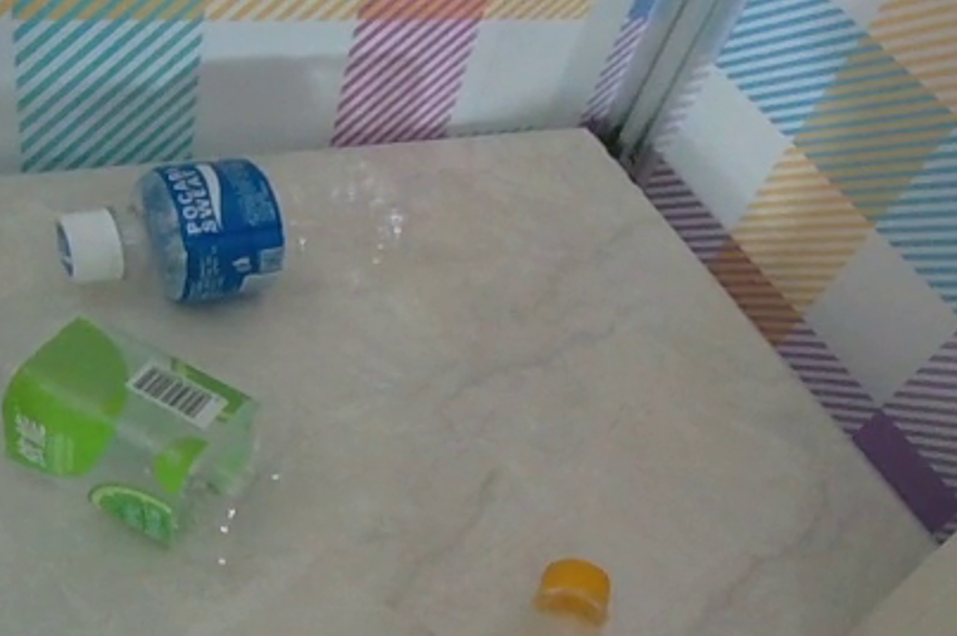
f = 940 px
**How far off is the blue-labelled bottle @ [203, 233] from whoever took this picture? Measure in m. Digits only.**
0.414

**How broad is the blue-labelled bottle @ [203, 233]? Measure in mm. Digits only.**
61

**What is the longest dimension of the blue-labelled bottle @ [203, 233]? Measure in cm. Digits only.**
9.6

